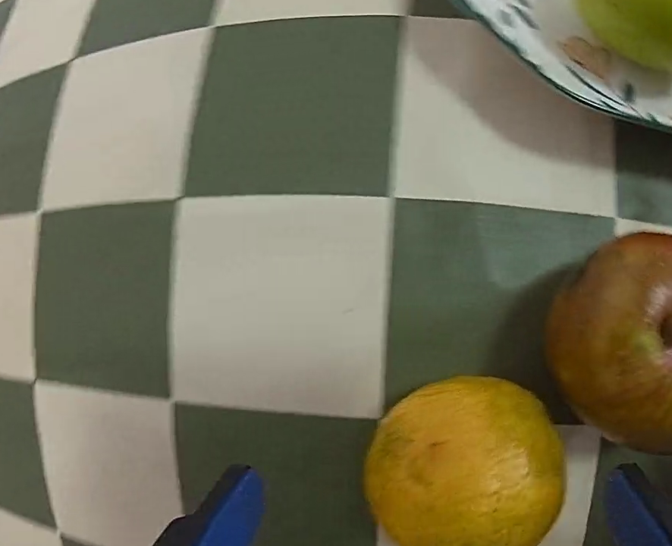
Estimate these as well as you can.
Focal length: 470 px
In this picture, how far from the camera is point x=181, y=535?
about 81 millimetres
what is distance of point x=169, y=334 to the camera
about 166 millimetres
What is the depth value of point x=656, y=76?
about 132 millimetres
